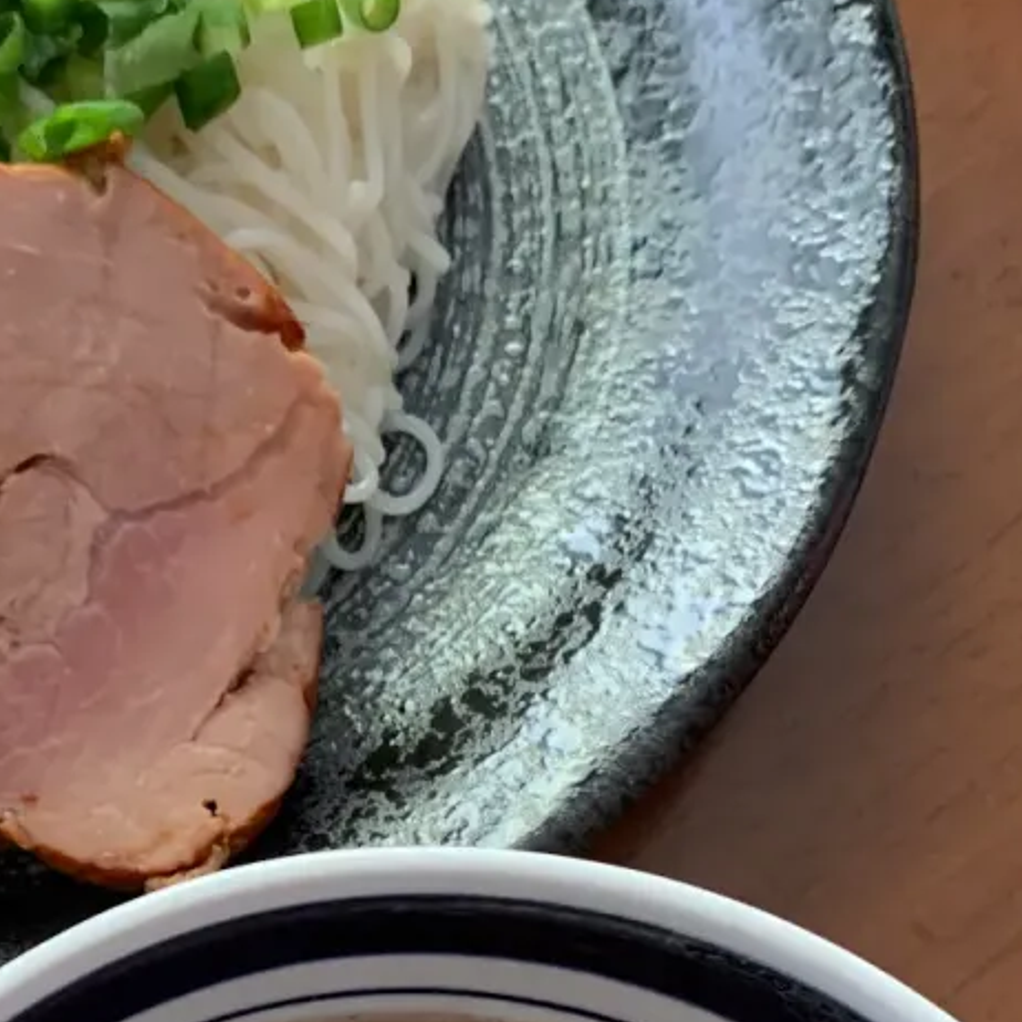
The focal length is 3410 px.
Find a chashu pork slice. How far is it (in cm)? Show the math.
Position in the image: (116, 523)
Endpoints: (82, 171), (149, 879)
Size in pixels = √((149 - 82)² + (879 - 171)²) = 711 px
Physical size ≈ 8.4 cm
Depth = focal length · physical size / size in pixels = 3410 · 8.4 / 711 = 40.3 cm
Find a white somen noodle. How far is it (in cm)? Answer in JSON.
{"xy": [246, 169], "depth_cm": 44.0}
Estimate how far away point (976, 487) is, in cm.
41.1
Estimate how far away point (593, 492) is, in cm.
40.6
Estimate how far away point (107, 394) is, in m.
0.41
